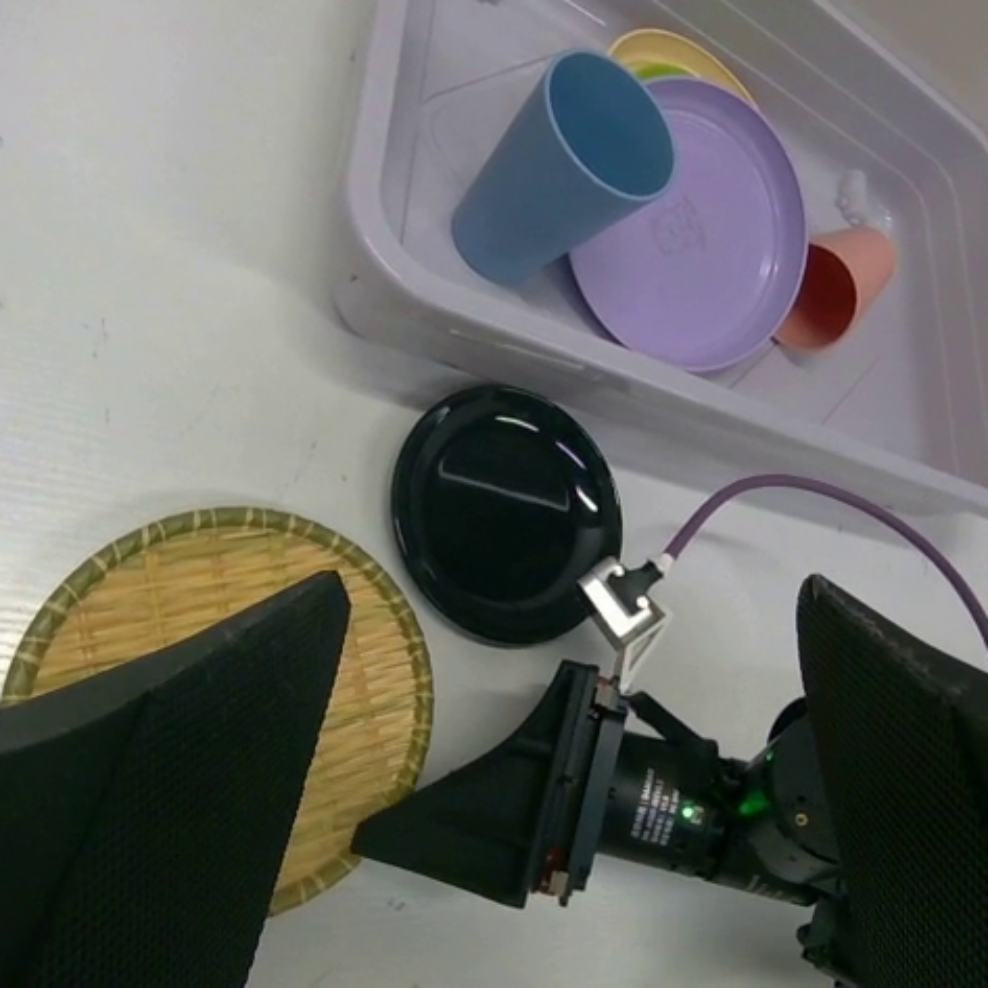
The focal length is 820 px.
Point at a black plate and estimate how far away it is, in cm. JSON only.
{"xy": [504, 498], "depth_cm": 47.4}
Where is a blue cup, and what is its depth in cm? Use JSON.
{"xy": [537, 182], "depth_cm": 42.7}
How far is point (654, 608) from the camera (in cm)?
39.8
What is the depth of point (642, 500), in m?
0.551
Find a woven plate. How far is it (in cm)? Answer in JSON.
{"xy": [193, 569], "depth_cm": 36.6}
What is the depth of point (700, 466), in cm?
58.9
